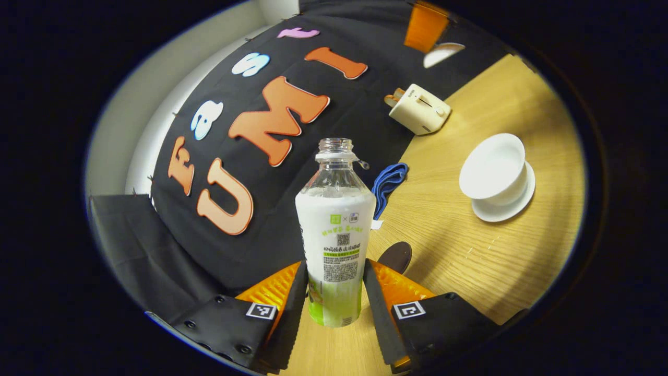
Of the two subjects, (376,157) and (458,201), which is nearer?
(458,201)

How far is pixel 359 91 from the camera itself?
0.58 metres

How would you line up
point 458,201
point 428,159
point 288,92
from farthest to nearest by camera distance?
point 288,92, point 428,159, point 458,201

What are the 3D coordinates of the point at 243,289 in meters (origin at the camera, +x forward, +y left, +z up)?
(0.633, 0.473, -0.584)

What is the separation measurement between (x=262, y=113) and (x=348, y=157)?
2.150 feet

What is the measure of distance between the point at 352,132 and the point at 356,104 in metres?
0.15

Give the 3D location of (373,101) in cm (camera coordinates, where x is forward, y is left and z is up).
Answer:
(57.6, -16.4, 41.8)

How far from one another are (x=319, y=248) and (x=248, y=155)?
2.084 feet

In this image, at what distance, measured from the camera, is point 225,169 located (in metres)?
0.61

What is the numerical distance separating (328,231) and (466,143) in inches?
12.95

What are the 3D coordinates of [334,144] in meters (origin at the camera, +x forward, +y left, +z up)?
(0.106, 0.000, 0.035)

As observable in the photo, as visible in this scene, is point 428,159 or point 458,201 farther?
point 428,159

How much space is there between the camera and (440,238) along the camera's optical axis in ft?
0.57

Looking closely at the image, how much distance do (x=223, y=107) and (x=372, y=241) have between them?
2.986 ft

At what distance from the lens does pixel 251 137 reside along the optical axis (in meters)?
0.59

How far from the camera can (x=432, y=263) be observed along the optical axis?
0.518 feet

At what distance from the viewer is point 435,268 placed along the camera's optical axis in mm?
147

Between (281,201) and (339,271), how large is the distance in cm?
55.2

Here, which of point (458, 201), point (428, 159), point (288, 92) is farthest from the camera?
point (288, 92)

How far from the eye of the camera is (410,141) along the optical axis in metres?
0.63

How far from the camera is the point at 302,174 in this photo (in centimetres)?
60.8

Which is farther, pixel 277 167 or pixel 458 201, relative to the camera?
pixel 277 167

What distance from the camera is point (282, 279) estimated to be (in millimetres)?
104
